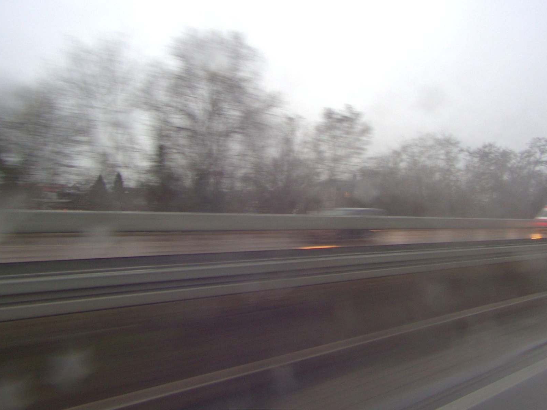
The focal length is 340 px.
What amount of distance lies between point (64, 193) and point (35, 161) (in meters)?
4.35

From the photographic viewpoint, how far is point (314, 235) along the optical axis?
183 inches

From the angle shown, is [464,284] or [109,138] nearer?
[464,284]

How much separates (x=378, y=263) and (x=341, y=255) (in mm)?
524

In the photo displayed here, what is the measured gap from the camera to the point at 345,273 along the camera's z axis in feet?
14.5

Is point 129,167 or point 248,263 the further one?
point 129,167

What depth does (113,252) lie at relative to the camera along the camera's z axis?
328 cm

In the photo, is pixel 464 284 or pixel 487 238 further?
pixel 487 238

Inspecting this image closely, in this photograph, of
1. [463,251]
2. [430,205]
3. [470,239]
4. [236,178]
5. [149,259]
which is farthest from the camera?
[430,205]

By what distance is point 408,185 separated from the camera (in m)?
33.3

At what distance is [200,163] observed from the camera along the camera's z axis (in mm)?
22891

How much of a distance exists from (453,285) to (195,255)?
16.0 feet

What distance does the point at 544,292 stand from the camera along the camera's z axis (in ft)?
20.4

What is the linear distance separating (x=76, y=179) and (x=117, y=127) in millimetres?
3887

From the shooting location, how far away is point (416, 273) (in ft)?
19.0

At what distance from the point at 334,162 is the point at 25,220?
70.9 feet

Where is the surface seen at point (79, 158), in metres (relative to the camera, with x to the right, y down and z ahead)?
(-11.97, -2.74, 20.38)

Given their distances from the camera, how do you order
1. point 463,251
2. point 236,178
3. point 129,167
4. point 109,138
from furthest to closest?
point 236,178
point 129,167
point 109,138
point 463,251

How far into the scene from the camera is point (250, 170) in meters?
24.0

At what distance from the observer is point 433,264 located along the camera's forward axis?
18.1 ft

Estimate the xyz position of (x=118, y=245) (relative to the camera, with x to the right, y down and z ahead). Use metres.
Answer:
(-1.52, 0.39, 3.24)

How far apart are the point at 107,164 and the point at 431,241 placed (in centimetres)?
1816

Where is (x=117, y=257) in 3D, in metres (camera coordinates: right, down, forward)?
(-1.73, 0.56, 3.65)
